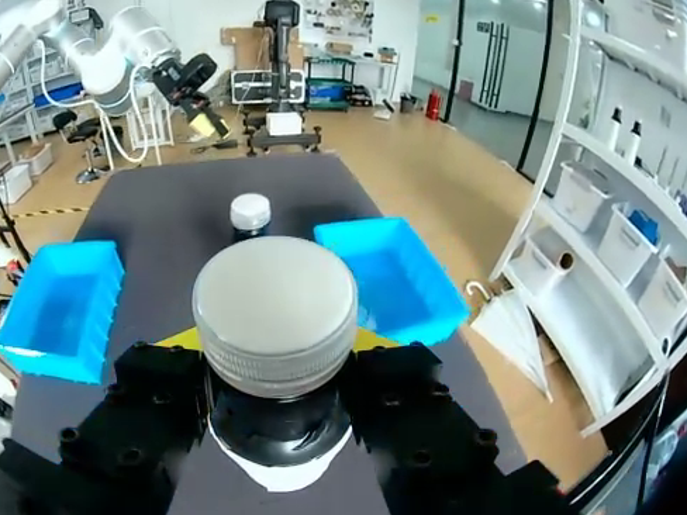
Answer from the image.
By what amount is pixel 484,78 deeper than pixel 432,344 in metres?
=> 2.71
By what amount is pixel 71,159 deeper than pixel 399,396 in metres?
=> 1.91
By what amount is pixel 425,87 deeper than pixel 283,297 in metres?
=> 4.15
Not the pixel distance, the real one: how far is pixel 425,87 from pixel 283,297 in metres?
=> 5.18
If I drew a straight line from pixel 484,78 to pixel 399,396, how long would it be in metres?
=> 4.32
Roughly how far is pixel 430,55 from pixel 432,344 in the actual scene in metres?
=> 4.95
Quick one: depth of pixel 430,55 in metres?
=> 3.86
